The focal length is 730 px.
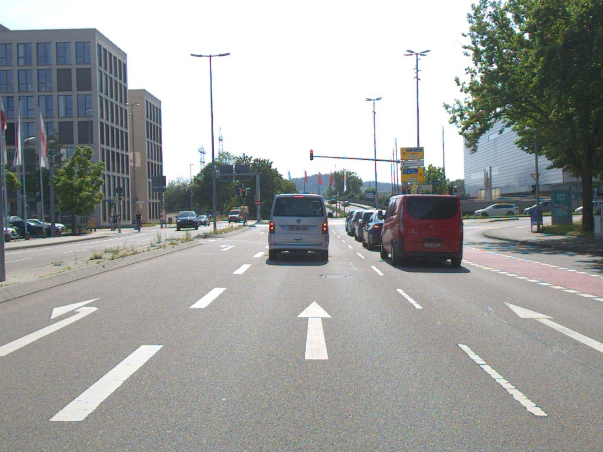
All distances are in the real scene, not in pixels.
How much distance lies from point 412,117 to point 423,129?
1.43 metres

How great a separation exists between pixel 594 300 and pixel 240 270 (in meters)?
8.69

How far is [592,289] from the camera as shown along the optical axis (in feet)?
46.6

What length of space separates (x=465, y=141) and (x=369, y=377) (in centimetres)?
3533

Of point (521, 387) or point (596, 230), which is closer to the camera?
point (521, 387)

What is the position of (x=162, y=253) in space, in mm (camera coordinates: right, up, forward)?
(-4578, -887, 24306)

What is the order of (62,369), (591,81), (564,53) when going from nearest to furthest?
(62,369) → (564,53) → (591,81)

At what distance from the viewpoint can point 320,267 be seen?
1969 cm

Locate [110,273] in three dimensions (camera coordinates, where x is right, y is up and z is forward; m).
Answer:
(-4.44, -1.05, 17.14)

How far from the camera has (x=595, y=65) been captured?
78.8ft

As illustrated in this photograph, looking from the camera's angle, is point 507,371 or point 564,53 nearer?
point 507,371

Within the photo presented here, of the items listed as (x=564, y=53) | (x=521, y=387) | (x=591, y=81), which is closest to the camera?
(x=521, y=387)

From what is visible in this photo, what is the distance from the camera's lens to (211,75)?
4342cm

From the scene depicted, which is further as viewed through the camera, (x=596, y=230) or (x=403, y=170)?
(x=403, y=170)

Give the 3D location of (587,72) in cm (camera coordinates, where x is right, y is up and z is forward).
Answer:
(1080, 554, 2716)

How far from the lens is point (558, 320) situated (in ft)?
33.4

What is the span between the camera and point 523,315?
34.6 feet

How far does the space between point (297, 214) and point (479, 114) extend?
2474 cm

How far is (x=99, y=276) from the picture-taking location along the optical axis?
16.5 metres

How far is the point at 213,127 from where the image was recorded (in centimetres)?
4357

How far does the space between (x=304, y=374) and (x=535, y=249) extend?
76.9ft

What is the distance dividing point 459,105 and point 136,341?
35470 millimetres

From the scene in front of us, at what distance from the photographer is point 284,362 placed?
7398mm
